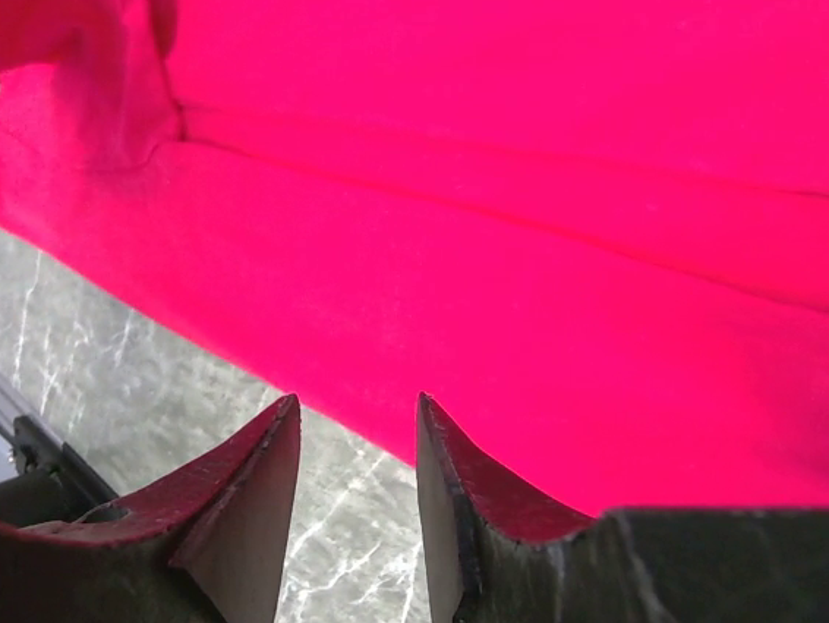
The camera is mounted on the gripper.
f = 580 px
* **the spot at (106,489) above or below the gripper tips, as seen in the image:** below
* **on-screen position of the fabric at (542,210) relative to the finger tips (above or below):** above
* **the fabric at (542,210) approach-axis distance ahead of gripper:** 8.4 centimetres
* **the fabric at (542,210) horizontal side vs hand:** right
